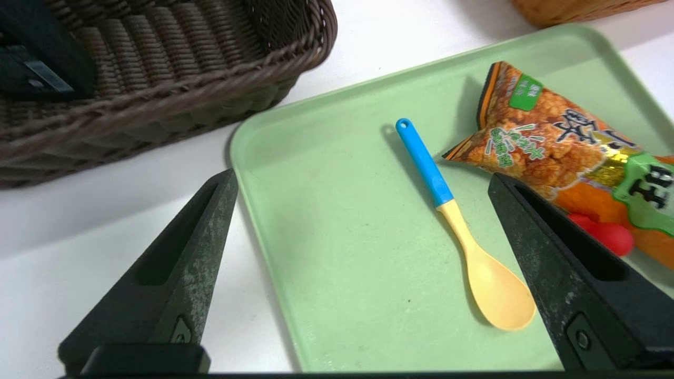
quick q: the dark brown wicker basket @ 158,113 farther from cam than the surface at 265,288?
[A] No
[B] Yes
[A]
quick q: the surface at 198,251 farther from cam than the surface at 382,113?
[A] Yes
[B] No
[B]
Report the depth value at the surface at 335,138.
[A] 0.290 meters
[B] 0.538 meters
[A]
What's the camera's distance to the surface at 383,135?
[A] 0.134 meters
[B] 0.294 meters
[B]
